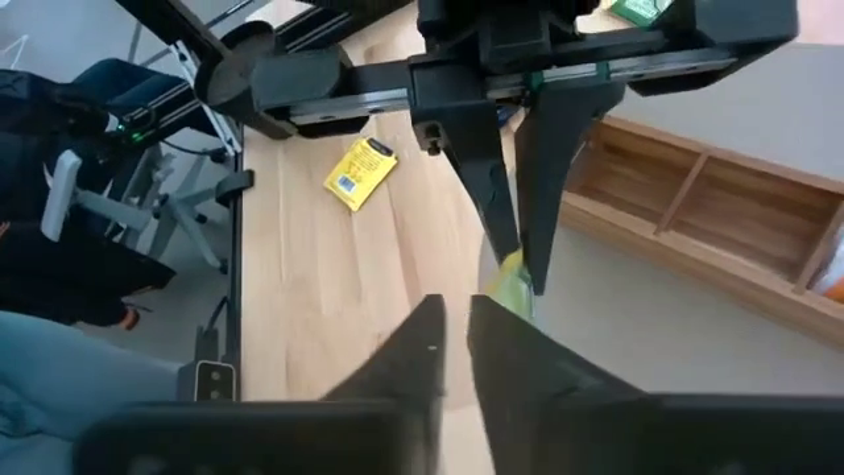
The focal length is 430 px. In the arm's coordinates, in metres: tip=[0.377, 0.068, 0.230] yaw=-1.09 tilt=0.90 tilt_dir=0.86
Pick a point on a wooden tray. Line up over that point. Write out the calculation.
Wooden tray: pixel (728, 217)
Where the gripper would land: (572, 401)
Offset right in the picture ≈ 0.124 m
Offset up in the picture ≈ 0.117 m
Picture right, in the arm's axes = (cos(yaw), sin(yaw)) = (cos(-1.09), sin(-1.09)) = (0.462, -0.887)
Picture up, in the arm's axes = (-sin(yaw), cos(yaw)) = (0.887, 0.462)
Move = offset right · picture right + offset up · picture up = 0.124 · (0.462, -0.887) + 0.117 · (0.887, 0.462) = (0.161, -0.056) m
Target = tip + move = (0.377, 0.068) + (0.161, -0.056) = (0.538, 0.012) m
Distance to move = √(0.161² + (-0.056)²) = 0.170 m
Already lined up (within 0.02 m)? 0.170 ≥ 0.02, so no
